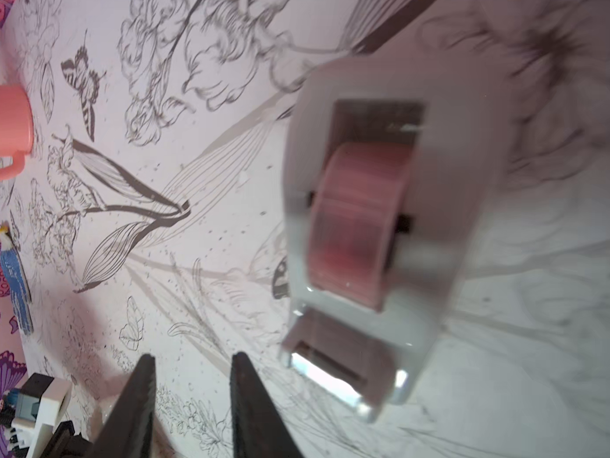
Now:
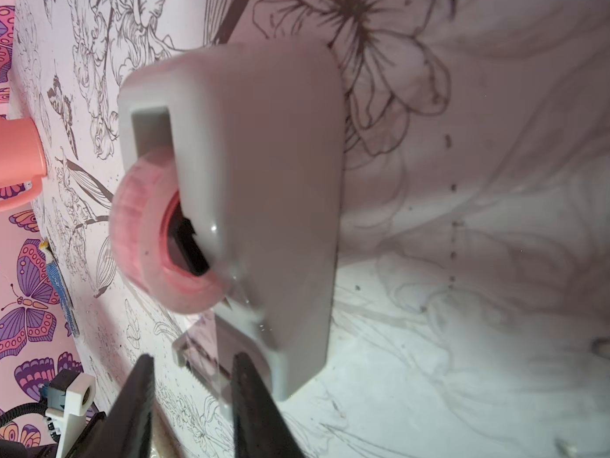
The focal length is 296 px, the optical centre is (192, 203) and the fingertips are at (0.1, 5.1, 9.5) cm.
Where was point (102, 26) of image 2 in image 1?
[182, 7]
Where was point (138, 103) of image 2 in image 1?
[355, 92]
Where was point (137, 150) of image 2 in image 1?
[328, 140]
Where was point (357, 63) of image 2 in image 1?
[545, 96]
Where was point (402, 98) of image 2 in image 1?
[592, 134]
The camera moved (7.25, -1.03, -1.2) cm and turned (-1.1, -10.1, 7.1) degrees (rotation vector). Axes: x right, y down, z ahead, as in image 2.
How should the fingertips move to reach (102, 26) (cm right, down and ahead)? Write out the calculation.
In image 1: (182, 7)
Lens distortion: small
Without the rotation = (182, 7) rotated by (1.1, 10.1, -7.1) degrees = (209, -2)
Parallax in x = 209 - 102 = 107 px
Pixels from centre = 209 - 192 = 17 px
Depth = (focal length × move right - pixels from centre × move ahead) / parallax = (296 × 7.25 - 17 × (-1.2)) / 107 = (2146 - (-20.4)) / 107 = 2166.4 / 107 = 20.2 cm
Right of the camera ≈ -6.1 cm
Down from the camera ≈ -11.3 cm
From the fingertips = (right, down, depth) - fingertips = (-6.1, -11.3, 20.2) - (0.1, 5.1, 9.5) = (-6.2, -16.4, 10.7) cm
Between the fingers? no
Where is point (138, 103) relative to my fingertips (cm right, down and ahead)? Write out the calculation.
In image 1: (355, 92)
Lens distortion: small
Without the rotation = (355, 92) rotated by (1.1, 10.1, -7.1) degrees = (415, 46)
Parallax in x = 415 - 138 = 277 px
Pixels from centre = 415 - 192 = 223 px
Depth = (focal length × move right - pixels from centre × move ahead) / parallax = (296 × 7.25 - 223 × (-1.2)) / 277 = (2146 - (-267.6)) / 277 = 2413.6 / 277 = 8.7 cm
Right of the camera ≈ -1.6 cm
Down from the camera ≈ -2.8 cm
From the fingertips = (right, down, depth) - fingertips = (-1.6, -2.8, 8.7) - (0.1, 5.1, 9.5) = (-1.7, -7.9, -0.8) cm
Between the fingers? no
